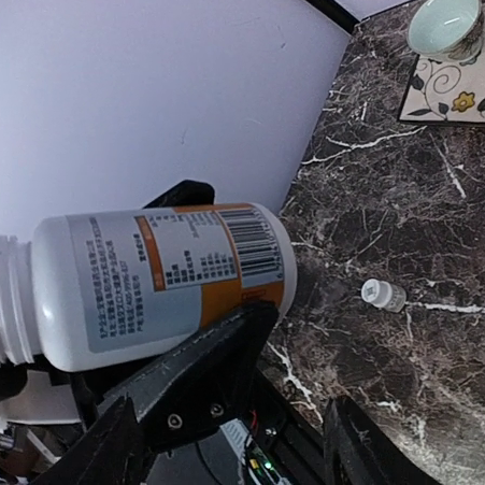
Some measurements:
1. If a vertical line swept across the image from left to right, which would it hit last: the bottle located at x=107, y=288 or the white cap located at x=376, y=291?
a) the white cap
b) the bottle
a
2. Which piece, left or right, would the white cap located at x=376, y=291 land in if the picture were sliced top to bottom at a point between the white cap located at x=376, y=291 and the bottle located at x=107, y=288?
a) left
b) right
b
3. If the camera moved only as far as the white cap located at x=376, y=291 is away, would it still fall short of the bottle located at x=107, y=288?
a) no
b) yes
a
